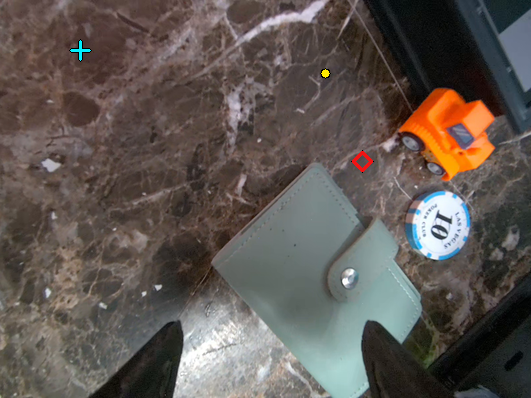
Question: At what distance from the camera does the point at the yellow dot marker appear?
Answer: 5.2 in

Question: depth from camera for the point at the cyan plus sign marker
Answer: 4.6 in

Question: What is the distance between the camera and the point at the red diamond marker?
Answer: 5.3 in

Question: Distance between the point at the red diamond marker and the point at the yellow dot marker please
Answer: 2.1 in

